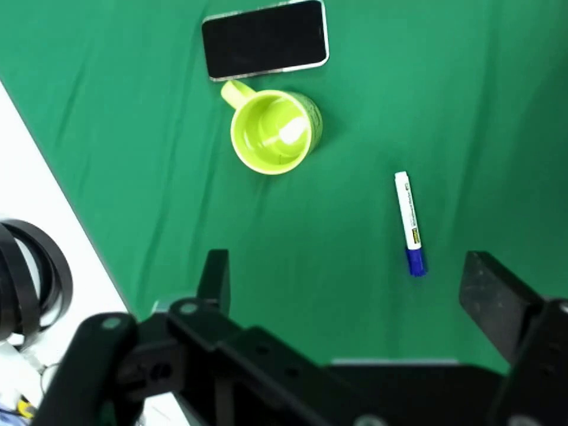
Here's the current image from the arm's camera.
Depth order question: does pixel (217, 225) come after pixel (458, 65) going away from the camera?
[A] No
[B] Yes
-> [B] Yes
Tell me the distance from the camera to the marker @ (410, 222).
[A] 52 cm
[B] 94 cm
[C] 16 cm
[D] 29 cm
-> [A] 52 cm
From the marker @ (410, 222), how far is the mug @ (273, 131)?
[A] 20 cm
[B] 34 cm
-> [A] 20 cm
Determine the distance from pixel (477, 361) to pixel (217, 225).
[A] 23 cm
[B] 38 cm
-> [B] 38 cm
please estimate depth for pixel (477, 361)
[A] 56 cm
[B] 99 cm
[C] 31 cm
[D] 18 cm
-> [A] 56 cm
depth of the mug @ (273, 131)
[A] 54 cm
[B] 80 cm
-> [A] 54 cm
